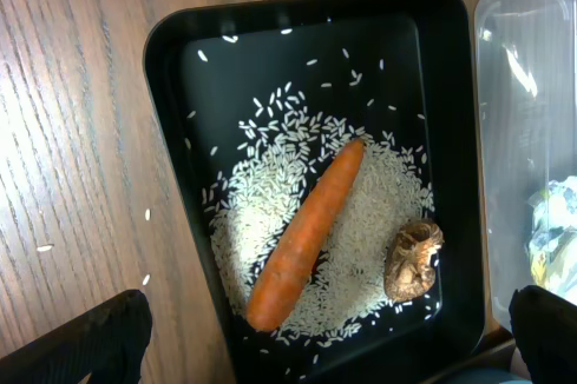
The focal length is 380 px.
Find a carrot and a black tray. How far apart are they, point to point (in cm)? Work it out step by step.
Carrot: pixel (286, 273), depth ≈ 23.5 cm
Black tray: pixel (401, 25), depth ≈ 25.8 cm
Difference across the image ≈ 17.8 cm
Depth difference = 25.8 - 23.5 = 2.3 cm
Total distance = sqrt(difference across the image^2 + depth difference^2) = sqrt(17.8^2 + 2.3^2) = 17.9 cm
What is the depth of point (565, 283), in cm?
33.9
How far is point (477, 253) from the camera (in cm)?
28.0
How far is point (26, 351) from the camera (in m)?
0.06
